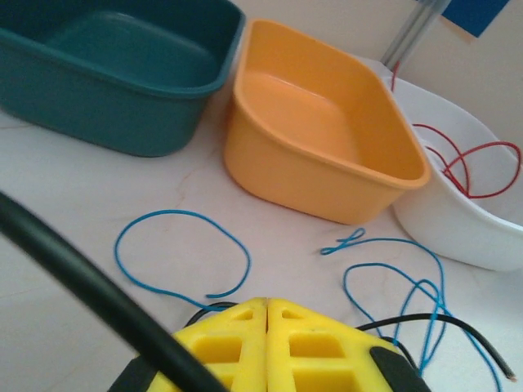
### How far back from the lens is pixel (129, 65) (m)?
0.30 m.

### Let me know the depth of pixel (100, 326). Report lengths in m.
0.15 m.

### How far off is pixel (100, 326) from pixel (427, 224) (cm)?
25 cm.

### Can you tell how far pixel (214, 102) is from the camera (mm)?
318 mm.

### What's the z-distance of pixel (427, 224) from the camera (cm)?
27 cm.

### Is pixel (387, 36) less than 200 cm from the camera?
Yes.

